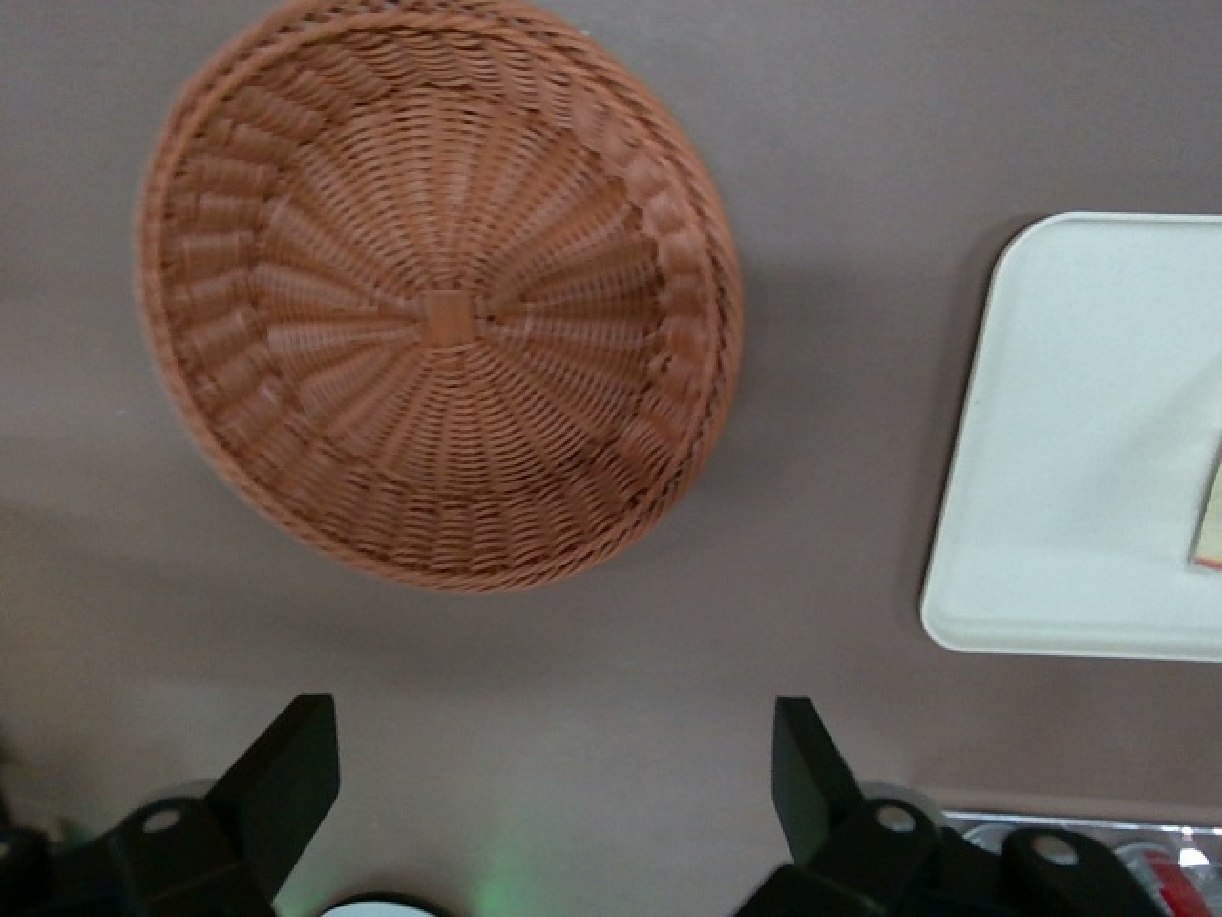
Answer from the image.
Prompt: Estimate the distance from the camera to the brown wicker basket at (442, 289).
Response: roughly 39.1 centimeters

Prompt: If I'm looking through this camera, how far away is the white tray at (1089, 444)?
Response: roughly 41.8 centimeters

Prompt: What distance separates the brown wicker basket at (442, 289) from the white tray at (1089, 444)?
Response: roughly 37.1 centimeters

